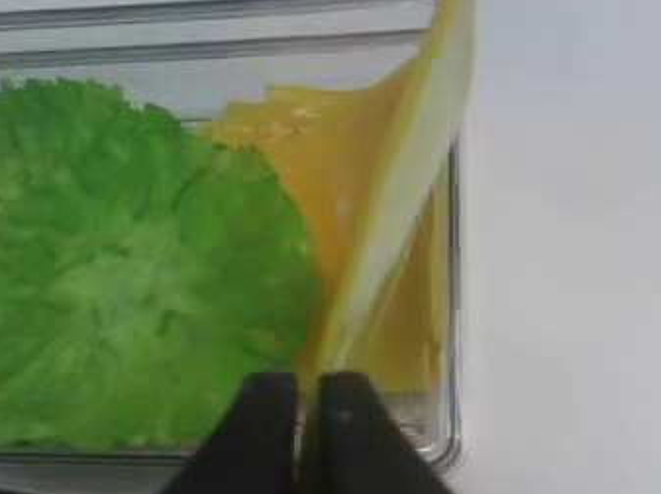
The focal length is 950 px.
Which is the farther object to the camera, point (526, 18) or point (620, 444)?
point (526, 18)

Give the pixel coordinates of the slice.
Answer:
[399,183]

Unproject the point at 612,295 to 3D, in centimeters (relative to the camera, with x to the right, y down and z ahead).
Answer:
(9.0, 1.5, 30.7)

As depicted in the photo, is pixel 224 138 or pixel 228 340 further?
pixel 224 138

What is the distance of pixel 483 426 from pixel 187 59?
0.495 feet

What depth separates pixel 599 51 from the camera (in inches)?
12.97

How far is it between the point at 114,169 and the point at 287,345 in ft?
0.280

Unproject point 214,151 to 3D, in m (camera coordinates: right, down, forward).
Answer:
(-0.036, -0.030, 0.297)

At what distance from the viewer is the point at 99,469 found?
0.295m

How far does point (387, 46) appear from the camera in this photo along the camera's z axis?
30.0 cm

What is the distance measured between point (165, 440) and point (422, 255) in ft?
0.276

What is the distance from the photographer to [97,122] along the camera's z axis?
0.314m

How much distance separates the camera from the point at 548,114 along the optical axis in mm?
327

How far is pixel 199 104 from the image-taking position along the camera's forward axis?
313 mm

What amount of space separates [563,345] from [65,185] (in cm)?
16.8

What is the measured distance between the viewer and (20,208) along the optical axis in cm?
31.1

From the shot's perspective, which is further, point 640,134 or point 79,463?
point 640,134

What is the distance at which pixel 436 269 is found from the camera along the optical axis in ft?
0.809
